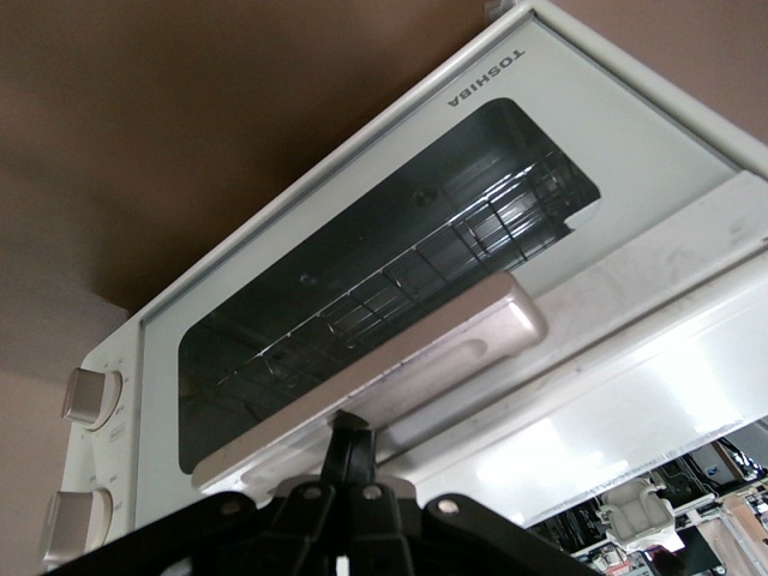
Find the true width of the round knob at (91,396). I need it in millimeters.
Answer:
29 mm.
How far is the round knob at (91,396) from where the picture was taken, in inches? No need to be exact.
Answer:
11 in.
